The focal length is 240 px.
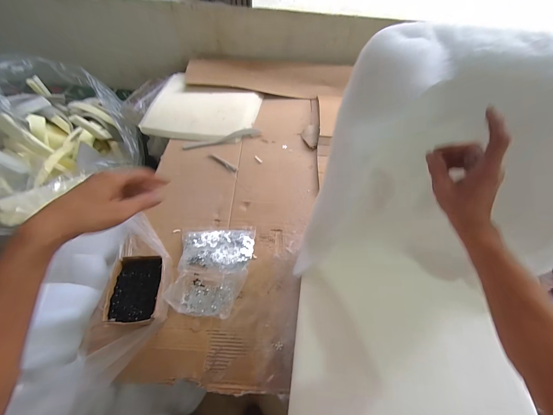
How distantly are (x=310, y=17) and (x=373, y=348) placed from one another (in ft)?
4.178

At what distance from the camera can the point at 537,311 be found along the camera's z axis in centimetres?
28.6

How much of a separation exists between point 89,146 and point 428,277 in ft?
4.214

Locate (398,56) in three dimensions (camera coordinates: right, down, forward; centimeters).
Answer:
(15.3, -19.0, 30.7)

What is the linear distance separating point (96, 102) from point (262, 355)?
128.5cm

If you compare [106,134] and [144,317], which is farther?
[106,134]

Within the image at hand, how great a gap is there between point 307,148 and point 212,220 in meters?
0.426

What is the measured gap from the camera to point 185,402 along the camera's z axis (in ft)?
3.267

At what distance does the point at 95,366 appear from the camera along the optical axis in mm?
543

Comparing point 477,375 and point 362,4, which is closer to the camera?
point 477,375

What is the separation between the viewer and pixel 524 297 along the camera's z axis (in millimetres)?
296

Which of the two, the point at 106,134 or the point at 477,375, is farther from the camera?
the point at 106,134

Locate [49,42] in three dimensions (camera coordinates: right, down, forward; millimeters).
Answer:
(-1091, -791, 1165)

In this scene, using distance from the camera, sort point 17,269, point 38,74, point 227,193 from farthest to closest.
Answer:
1. point 38,74
2. point 227,193
3. point 17,269

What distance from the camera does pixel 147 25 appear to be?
50.62 inches

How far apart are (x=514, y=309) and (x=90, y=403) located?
81.9 cm

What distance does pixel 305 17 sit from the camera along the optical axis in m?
1.065

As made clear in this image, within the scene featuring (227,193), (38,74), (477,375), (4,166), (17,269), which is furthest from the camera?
(38,74)

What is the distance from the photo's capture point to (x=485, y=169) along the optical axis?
315 mm

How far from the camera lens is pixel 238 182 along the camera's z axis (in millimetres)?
817

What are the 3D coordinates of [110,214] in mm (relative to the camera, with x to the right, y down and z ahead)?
(-197, 8, 288)

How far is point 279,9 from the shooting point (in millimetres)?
1043

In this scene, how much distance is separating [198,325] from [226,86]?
94.5 cm
